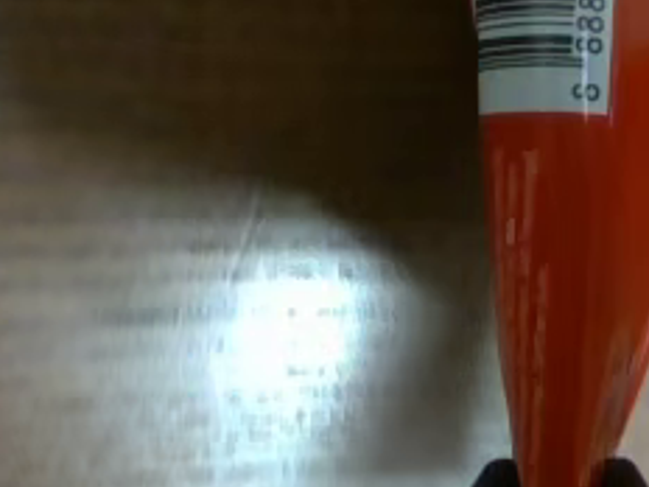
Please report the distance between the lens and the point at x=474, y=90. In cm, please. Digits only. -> 10.2
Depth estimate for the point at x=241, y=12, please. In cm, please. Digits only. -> 9.8
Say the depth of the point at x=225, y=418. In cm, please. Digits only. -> 12.1
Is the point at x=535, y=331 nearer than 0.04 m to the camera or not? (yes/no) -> No.
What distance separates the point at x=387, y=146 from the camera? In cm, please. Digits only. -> 10.5
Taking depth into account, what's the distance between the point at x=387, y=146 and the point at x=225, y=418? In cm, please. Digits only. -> 4.1
